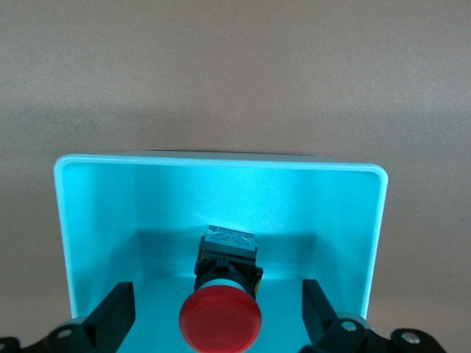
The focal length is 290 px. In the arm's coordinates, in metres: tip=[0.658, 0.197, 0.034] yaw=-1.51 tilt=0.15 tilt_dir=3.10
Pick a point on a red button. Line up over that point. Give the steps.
Red button: pixel (221, 319)
Spot straight below the gripper: (219, 287)
Gap right in the picture ≈ 0.004 m
Gap up in the picture ≈ 0.010 m, after correcting for the viewing angle (in raw pixels, the point is below the landing spot)
Picture right, in the arm's axes = (cos(yaw), sin(yaw)) = (cos(-1.51), sin(-1.51)) = (0.061, -0.998)
Picture up, in the arm's axes = (-sin(yaw), cos(yaw)) = (0.998, 0.061)
Move = gap right × picture right + gap up × picture up = 0.004 × (0.061, -0.998) + 0.010 × (0.998, 0.061) = (0.010, -0.003) m
Goal = tip + move = (0.658, 0.197) + (0.010, -0.003) = (0.668, 0.194) m
Distance to move = √(0.010² + (-0.003)²) = 0.010 m
Already lined up (within 0.02 m)? 0.010 < 0.02, so yes
